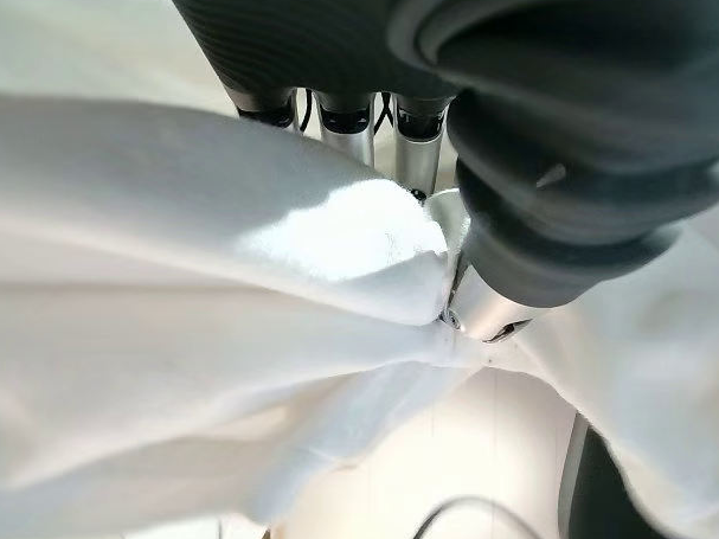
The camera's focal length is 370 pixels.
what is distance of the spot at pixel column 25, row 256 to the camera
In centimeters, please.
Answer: 8 cm.
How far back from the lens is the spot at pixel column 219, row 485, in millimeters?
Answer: 123 mm.
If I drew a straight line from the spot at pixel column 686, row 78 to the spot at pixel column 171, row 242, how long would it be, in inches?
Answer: 3 in.
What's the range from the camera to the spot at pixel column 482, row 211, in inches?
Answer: 3 in.
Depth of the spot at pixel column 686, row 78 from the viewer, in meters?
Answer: 0.03 m.
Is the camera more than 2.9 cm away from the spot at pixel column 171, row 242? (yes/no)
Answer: Yes.
